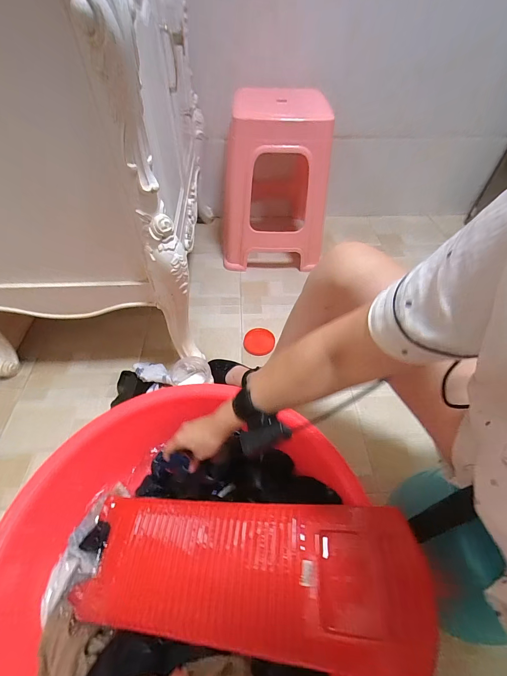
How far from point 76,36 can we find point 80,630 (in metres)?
0.819

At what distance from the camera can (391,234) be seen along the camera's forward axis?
4.883ft

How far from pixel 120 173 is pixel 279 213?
3.360 feet

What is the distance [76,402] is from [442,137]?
159.4 centimetres

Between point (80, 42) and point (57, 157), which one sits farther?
point (57, 157)

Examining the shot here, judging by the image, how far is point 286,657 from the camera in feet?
1.326

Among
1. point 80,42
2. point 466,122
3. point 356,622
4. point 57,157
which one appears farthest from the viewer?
point 466,122

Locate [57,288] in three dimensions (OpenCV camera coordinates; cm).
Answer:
(-42.5, -10.7, 66.2)

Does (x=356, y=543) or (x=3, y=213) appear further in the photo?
(x=3, y=213)

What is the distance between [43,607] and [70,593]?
0.040 m

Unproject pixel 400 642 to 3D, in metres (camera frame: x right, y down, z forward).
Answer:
(0.180, 0.373, 0.374)

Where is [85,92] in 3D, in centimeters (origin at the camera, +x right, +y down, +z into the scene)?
(-21.4, -31.3, 39.0)

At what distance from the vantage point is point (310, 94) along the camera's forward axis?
101.3cm

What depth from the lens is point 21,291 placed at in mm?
670

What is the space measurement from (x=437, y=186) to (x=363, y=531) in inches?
58.33

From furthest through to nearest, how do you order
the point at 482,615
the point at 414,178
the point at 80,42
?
the point at 414,178 > the point at 482,615 > the point at 80,42

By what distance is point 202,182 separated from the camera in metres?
1.298

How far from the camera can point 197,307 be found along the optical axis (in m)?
1.031

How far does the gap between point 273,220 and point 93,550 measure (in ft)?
4.438

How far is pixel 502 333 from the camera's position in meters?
0.191

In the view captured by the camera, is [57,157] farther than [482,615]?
No

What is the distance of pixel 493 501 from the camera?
0.259m

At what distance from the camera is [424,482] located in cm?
61.3
